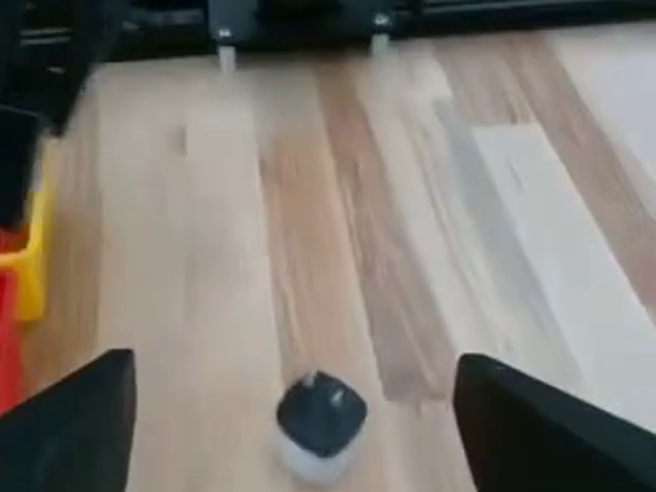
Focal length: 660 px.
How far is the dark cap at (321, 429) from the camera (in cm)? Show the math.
Real span ≈ 3.3 cm
Edges: (278, 407), (357, 447)
Apparent span = √((357 − 278)² + (447 − 407)²) = 89 px
Distance = focal length × real span / apparent span = 660 × 3.3 / 89 = 24.5 cm
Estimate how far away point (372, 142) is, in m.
0.40
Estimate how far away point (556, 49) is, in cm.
45.6
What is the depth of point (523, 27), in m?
0.47
